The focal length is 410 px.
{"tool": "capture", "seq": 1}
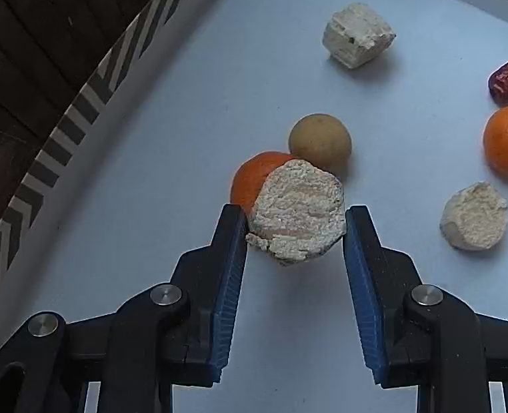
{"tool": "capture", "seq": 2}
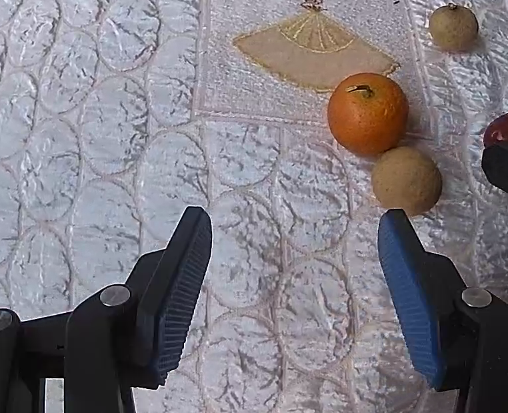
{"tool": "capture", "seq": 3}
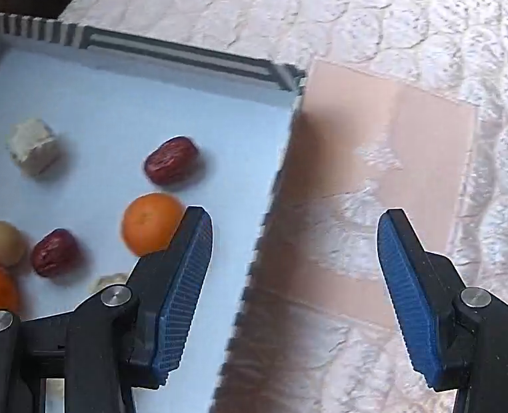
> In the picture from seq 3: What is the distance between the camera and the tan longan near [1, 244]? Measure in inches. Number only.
7.1
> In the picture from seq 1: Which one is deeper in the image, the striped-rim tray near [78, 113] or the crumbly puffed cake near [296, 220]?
striped-rim tray
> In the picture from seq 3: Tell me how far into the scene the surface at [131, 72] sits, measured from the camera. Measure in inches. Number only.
8.8
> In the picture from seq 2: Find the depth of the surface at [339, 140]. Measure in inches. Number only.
6.2
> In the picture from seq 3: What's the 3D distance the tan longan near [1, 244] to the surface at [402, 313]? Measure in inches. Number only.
7.3
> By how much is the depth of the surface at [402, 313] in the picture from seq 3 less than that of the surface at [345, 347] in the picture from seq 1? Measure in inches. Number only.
2.4
